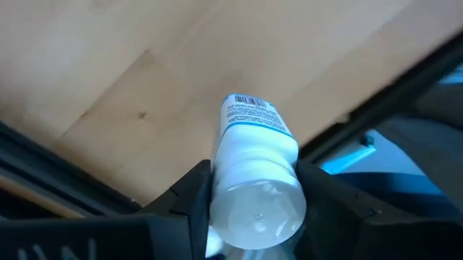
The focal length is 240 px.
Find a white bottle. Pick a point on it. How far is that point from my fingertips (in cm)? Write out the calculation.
Where the fingertips would meet: at (255, 173), depth ≈ 11.0 cm
White bottle: at (257, 206), depth ≈ 8.6 cm
Ahead = object depth - fingertip depth = 8.6 - 11.0 = -2.4 cm
Right of the fingertips ≈ -0.1 cm
Down from the fingertips ≈ 0.8 cm
Distance = √(ahead² + right² + down²) = √((-2.4)² + (-0.1)² + 0.8²) = 2.5 cm
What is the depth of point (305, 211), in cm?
8.9
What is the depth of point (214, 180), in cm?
9.3
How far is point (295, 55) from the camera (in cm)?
16.5
